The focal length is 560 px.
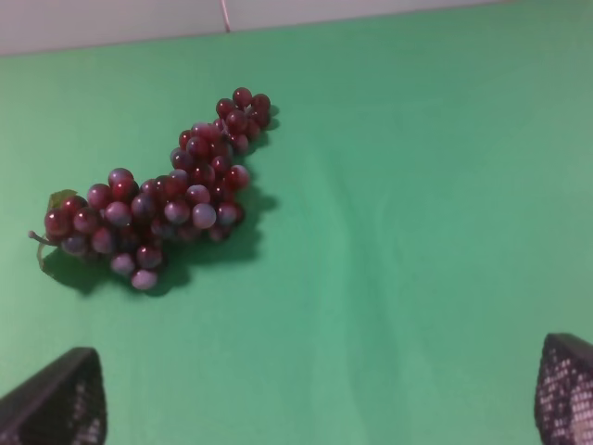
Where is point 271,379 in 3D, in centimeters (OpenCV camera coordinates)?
(-1.5, 10.1, 36.7)

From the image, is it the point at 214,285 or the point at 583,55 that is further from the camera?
the point at 583,55

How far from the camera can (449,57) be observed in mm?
585

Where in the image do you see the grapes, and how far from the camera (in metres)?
(171, 199), 0.410 metres

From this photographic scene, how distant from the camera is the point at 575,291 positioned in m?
0.388

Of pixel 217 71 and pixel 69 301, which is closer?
pixel 69 301

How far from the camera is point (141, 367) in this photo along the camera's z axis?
0.383 metres

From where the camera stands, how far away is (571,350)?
0.342 feet

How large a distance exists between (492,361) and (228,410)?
17.2cm

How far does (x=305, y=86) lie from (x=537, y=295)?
0.310 meters

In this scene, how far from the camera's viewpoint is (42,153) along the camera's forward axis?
54.5 centimetres

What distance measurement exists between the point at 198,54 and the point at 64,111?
6.25 inches

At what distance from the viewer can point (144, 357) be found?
15.28 inches

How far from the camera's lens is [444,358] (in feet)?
1.199

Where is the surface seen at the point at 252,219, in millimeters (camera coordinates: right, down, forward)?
(-35, -6, 463)

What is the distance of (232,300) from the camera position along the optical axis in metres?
0.412

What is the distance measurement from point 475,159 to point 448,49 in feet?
0.562

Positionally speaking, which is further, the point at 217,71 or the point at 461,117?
the point at 217,71
